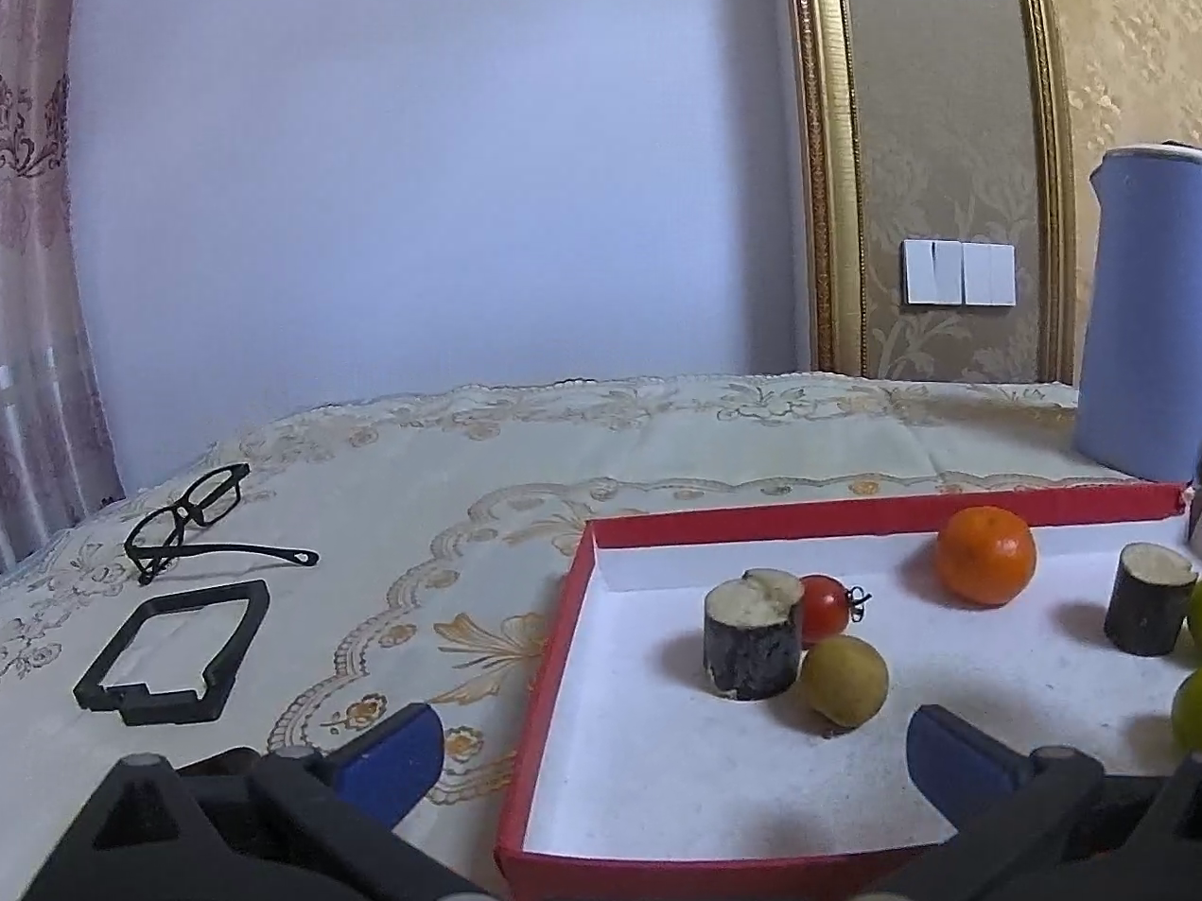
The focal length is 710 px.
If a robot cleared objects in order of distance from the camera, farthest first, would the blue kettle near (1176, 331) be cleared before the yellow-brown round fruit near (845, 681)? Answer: yes
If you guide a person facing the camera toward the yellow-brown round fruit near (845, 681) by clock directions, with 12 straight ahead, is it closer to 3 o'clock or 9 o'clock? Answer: 9 o'clock
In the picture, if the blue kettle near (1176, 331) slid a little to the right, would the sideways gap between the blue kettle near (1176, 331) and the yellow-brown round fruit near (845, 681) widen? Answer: yes
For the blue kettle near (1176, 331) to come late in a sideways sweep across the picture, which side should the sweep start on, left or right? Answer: left
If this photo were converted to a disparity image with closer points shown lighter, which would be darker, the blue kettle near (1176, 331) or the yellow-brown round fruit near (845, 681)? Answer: the blue kettle
